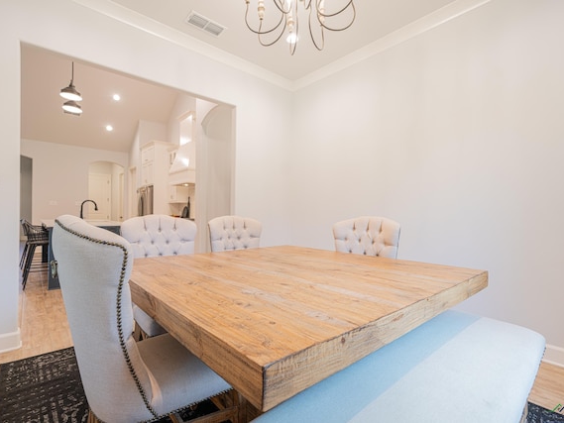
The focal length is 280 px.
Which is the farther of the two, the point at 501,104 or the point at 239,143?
the point at 239,143

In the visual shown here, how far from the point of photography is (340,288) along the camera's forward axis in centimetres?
99

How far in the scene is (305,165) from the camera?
3.67 metres

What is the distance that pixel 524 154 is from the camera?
2.04 metres

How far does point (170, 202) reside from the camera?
6.02m

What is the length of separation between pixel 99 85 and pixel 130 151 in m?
2.77

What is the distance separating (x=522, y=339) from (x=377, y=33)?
2.78 meters

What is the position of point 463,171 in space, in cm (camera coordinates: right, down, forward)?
(147, -32, 232)

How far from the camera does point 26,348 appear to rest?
1.93 meters

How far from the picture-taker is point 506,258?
2.11 meters

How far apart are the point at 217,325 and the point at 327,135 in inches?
122

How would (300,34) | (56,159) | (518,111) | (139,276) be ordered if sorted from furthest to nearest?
1. (56,159)
2. (300,34)
3. (518,111)
4. (139,276)

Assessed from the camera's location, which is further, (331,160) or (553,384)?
(331,160)

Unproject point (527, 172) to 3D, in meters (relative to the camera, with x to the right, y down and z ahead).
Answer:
(1.73, -0.27, 2.03)

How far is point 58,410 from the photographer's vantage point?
1.34 meters

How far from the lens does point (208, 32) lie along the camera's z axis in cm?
274

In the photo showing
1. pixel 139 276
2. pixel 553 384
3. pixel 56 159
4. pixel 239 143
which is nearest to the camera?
pixel 139 276

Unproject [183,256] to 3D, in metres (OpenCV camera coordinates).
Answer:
(-0.59, 0.27, 1.64)

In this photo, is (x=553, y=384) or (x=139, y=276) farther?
(x=553, y=384)

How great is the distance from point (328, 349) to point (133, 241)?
1523mm

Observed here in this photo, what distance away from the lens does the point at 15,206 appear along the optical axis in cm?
193

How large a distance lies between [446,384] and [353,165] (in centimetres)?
255

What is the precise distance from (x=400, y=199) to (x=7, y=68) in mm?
3278
